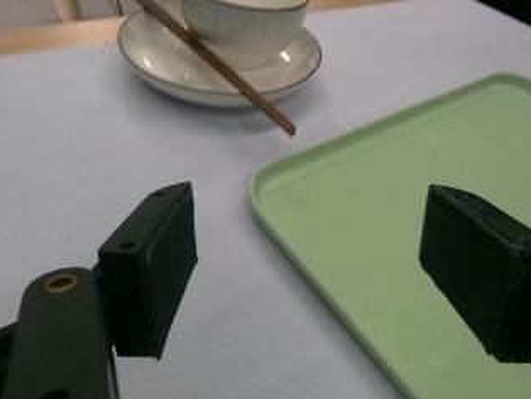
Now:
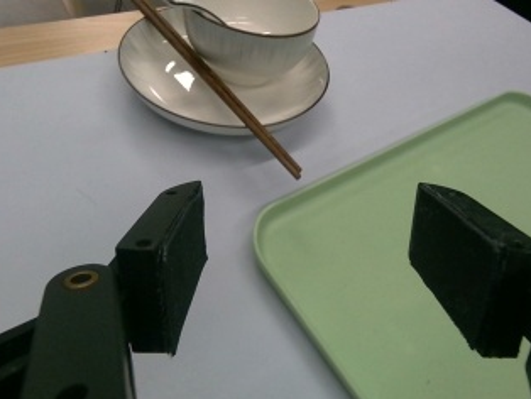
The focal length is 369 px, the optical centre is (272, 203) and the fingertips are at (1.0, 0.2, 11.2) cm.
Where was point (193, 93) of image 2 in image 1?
[191, 73]
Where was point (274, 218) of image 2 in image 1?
[272, 177]
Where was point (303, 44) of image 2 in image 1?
[295, 23]
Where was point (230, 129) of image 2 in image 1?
[226, 97]
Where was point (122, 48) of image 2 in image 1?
[122, 31]
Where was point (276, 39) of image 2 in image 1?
[268, 14]
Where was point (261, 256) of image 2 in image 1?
[259, 210]
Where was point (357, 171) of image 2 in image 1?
[353, 137]
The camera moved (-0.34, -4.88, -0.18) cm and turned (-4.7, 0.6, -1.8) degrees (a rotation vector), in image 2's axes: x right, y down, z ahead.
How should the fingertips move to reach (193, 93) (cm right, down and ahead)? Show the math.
Same point in image 1: (191, 73)
Lens distortion: small
With the camera's turn undone = (191, 73) rotated by (4.7, -0.6, 1.8) degrees = (189, 35)
Disparity in y = 35 - 93 = -58 px
Pixels from centre = 35 - 203 = -168 px
Depth = (focal length * move down - pixels from centre * move ahead) / disparity = (369 * (-4.88) - (-168) * (-0.18)) / (-58) = (-1800.72 - 30.24) / (-58) = -1830.96 / (-58) = 31.6 cm
Right of the camera = (x - centre x) * depth / focal length = (193 - 272) * 31.6 / 369 = -6.8 cm
Down from the camera = (y - centre y) * depth / focal length = (93 - 203) * 31.6 / 369 = -9.4 cm
From the fingertips = (right, down, depth) - fingertips = (-6.8, -9.4, 31.6) - (1.0, 0.2, 11.2) = (-7.8, -9.6, 20.4) cm
Between the fingers? no
